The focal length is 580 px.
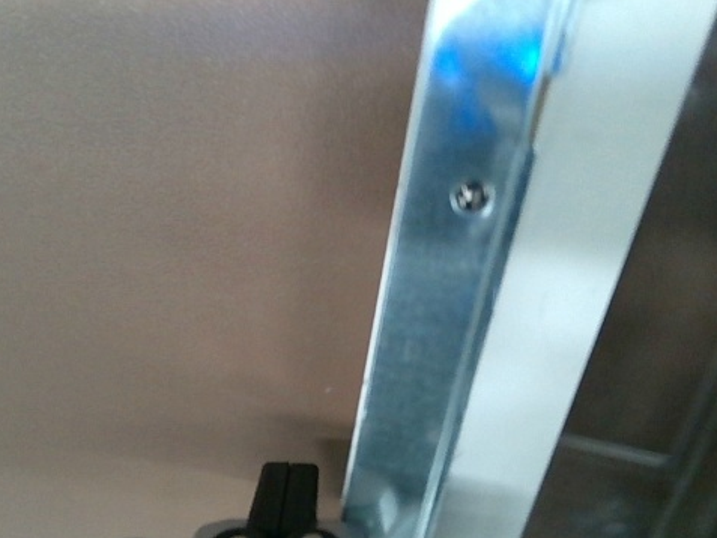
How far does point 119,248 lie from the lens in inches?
6.01

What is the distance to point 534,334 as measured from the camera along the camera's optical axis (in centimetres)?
13.0

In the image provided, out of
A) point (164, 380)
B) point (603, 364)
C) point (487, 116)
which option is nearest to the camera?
point (487, 116)

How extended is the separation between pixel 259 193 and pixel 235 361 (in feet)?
0.16

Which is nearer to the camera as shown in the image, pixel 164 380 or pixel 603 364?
pixel 603 364

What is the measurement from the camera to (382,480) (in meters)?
0.13

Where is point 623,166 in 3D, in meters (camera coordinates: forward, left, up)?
(0.118, -0.053, 0.020)

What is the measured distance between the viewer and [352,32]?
0.13m

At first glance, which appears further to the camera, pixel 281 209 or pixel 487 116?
pixel 281 209

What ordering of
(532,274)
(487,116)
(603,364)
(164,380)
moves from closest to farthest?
1. (487,116)
2. (532,274)
3. (603,364)
4. (164,380)

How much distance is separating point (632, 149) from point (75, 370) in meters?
0.16

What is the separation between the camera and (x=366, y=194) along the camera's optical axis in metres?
0.14

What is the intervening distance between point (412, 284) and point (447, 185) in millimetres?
20

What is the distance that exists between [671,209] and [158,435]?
153 mm

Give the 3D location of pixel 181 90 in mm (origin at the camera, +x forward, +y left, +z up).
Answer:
(135, 42, 42)

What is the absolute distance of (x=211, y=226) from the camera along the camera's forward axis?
147 mm

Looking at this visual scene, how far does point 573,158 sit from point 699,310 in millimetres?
54

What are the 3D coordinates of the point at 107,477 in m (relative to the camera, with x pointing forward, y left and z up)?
(0.185, 0.083, -0.069)

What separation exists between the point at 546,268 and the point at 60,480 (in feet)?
0.56

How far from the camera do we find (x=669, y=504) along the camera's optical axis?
159mm

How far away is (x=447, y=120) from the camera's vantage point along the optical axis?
0.10 metres

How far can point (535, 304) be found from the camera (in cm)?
12.8

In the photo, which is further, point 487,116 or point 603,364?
point 603,364
